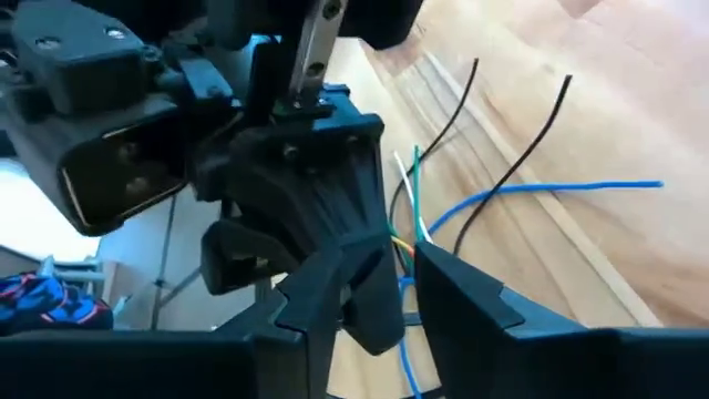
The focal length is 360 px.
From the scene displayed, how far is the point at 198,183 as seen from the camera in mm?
130

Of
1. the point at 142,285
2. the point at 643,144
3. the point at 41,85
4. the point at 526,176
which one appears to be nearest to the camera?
the point at 41,85

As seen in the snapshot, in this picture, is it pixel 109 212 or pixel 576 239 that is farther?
pixel 576 239

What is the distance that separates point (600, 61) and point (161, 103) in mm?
209

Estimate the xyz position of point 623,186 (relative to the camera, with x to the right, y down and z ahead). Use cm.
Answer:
(11.7, -0.6, 15.4)

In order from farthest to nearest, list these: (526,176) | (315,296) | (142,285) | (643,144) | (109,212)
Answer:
1. (142,285)
2. (526,176)
3. (643,144)
4. (109,212)
5. (315,296)

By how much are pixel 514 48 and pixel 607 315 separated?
6.58 inches

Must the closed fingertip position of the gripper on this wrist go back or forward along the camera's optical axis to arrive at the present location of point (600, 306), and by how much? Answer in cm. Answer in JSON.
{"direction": "forward", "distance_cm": 3.1}

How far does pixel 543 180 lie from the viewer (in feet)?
0.587

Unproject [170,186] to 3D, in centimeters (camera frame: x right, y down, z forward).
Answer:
(-7.4, -0.5, 14.4)

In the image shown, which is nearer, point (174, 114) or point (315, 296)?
point (315, 296)

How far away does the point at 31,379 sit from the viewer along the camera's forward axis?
0.111 feet

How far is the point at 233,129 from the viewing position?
12.6cm

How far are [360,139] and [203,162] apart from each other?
0.185ft

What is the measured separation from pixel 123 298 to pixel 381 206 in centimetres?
291.4

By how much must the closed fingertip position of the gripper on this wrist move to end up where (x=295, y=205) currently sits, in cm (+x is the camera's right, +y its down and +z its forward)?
(-2.9, -1.7, 0.7)

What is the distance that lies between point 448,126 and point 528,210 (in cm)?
7.9

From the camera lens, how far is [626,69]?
0.175 meters

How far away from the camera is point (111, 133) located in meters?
0.110

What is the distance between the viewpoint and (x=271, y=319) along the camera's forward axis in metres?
0.061

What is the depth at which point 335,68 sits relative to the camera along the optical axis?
37.1 cm

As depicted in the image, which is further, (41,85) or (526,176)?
(526,176)

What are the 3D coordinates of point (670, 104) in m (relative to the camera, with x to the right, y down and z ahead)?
(0.140, -0.042, 0.156)

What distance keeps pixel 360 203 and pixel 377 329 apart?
0.042 meters

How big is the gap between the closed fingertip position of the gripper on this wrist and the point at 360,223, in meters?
0.019

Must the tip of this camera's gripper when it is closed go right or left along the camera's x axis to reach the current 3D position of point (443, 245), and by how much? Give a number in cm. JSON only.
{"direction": "right", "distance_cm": 4.0}

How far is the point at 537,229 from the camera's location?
170 millimetres
